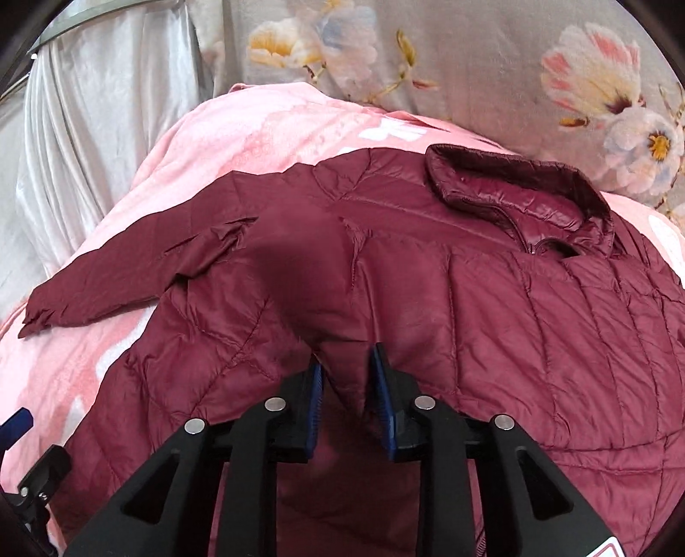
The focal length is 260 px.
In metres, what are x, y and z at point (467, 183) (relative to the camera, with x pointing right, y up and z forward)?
(0.142, 0.121, 0.266)

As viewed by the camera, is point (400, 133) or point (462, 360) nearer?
point (462, 360)

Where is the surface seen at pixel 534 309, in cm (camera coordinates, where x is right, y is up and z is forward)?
(13.5, -1.5, 15.2)

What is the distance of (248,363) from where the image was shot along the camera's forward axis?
0.475 feet

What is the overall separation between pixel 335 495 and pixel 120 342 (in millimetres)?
208

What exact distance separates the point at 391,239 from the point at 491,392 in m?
0.13

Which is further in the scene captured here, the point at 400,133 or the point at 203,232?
the point at 400,133

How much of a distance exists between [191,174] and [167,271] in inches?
9.57

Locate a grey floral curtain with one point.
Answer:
(471, 56)

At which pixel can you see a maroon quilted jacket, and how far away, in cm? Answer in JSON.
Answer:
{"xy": [492, 309], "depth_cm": 15.1}

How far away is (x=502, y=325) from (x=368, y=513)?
0.13 meters

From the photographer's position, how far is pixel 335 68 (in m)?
0.39

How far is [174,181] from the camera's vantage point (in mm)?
341

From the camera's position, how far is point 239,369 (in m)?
0.14

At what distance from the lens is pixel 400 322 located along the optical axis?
145mm

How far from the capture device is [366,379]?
0.11 m

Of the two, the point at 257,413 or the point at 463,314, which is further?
the point at 463,314

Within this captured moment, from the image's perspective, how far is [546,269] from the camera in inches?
6.84

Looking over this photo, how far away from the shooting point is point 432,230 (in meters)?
0.21
